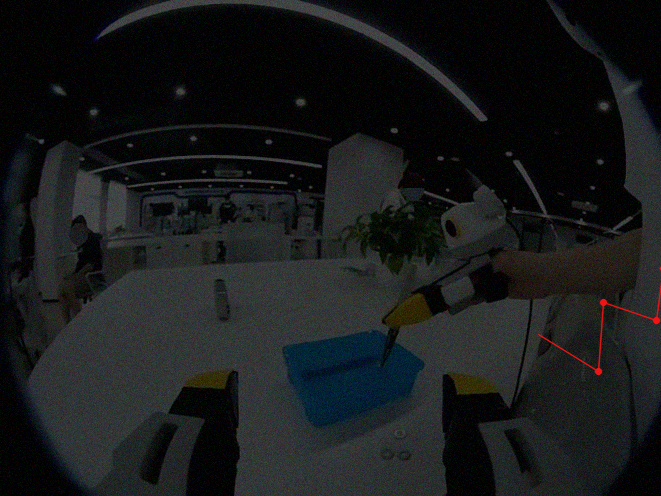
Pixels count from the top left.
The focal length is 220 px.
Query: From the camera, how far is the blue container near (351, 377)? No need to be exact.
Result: 1 foot
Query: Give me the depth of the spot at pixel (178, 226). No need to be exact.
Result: 13 feet
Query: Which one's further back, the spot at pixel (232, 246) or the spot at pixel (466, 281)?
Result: The spot at pixel (232, 246)
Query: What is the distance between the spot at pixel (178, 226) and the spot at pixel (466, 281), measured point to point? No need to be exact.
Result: 19 feet
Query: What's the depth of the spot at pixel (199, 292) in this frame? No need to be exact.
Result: 2 feet
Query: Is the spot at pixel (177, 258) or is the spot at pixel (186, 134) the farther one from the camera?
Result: The spot at pixel (186, 134)
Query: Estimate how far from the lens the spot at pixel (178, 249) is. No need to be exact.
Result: 6 feet
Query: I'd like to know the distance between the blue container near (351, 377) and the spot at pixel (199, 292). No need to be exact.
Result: 2 feet
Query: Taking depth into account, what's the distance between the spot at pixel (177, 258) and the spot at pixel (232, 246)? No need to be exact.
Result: 4 feet
